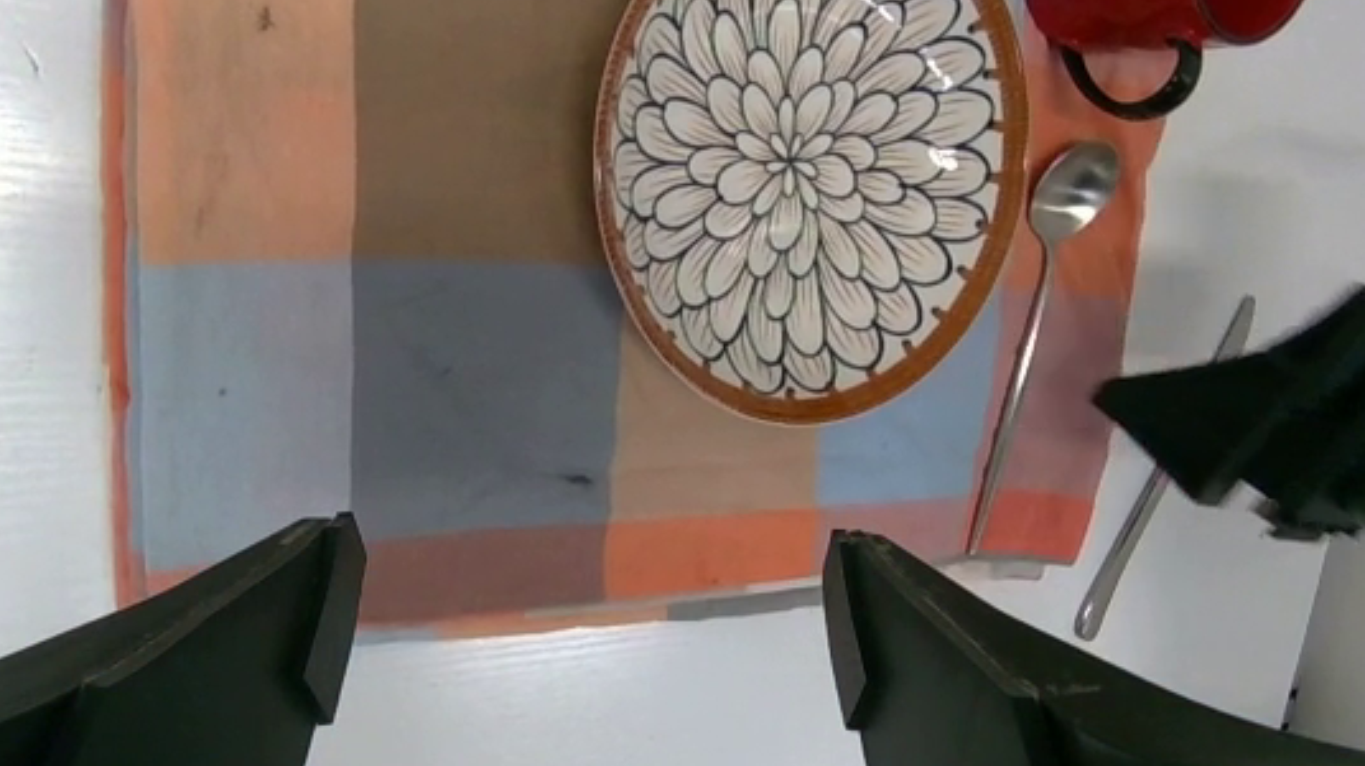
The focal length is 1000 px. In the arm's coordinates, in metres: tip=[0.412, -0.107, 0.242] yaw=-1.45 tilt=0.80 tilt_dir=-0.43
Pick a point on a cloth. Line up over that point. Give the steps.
Cloth: pixel (367, 319)
Where the gripper would land: (304, 356)
Offset right in the picture: about 0.023 m
Offset up in the picture: about 0.011 m
Picture right, in the arm's axes = (cos(yaw), sin(yaw)) = (cos(-1.45), sin(-1.45)) = (0.121, -0.993)
Picture up, in the arm's axes = (-sin(yaw), cos(yaw)) = (0.993, 0.121)
Move = offset right * picture right + offset up * picture up = 0.023 * (0.121, -0.993) + 0.011 * (0.993, 0.121) = (0.014, -0.022) m
Goal = tip + move = (0.412, -0.107) + (0.014, -0.022) = (0.426, -0.129) m
Length of the move = sqrt(0.014^2 + (-0.022)^2) = 0.026 m
Lined up before the move (within 0.02 m)? 0.026 >= 0.02, so no
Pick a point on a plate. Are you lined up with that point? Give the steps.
Plate: pixel (811, 136)
Where the gripper would land: (304, 356)
Offset right in the picture: about 0.204 m
Offset up in the picture: about 0.079 m
Picture right, in the arm's axes = (cos(yaw), sin(yaw)) = (cos(-1.45), sin(-1.45)) = (0.121, -0.993)
Picture up, in the arm's axes = (-sin(yaw), cos(yaw)) = (0.993, 0.121)
Move = offset right * picture right + offset up * picture up = 0.204 * (0.121, -0.993) + 0.079 * (0.993, 0.121) = (0.103, -0.193) m
Goal = tip + move = (0.412, -0.107) + (0.103, -0.193) = (0.515, -0.300) m
Length of the move = sqrt(0.103^2 + (-0.193)^2) = 0.219 m
Lined up (within 0.02 m)? 0.219 >= 0.02, so no
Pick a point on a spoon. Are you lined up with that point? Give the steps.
Spoon: pixel (1075, 187)
Where the gripper would land: (304, 356)
Offset right in the picture: about 0.355 m
Offset up in the picture: about 0.063 m
Picture right, in the arm's axes = (cos(yaw), sin(yaw)) = (cos(-1.45), sin(-1.45)) = (0.121, -0.993)
Picture up, in the arm's axes = (-sin(yaw), cos(yaw)) = (0.993, 0.121)
Move = offset right * picture right + offset up * picture up = 0.355 * (0.121, -0.993) + 0.063 * (0.993, 0.121) = (0.106, -0.345) m
Goal = tip + move = (0.412, -0.107) + (0.106, -0.345) = (0.518, -0.452) m
Length of the move = sqrt(0.106^2 + (-0.345)^2) = 0.361 m
Lined up (within 0.02 m)? 0.361 >= 0.02, so no
